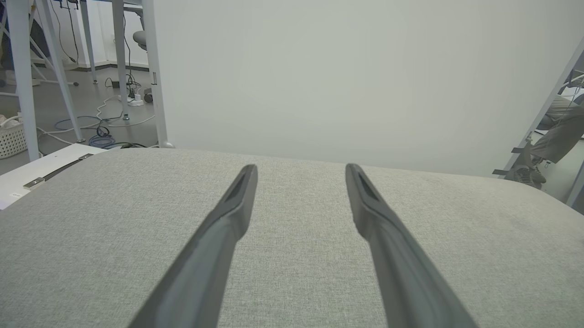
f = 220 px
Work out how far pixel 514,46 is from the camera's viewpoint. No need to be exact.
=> around 585 millimeters
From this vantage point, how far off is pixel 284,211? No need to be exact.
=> around 315 millimeters
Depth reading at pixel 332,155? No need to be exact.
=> around 743 millimeters
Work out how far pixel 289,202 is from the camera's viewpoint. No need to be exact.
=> around 333 millimeters
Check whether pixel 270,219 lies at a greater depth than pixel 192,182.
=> no
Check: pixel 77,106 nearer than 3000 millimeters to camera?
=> yes
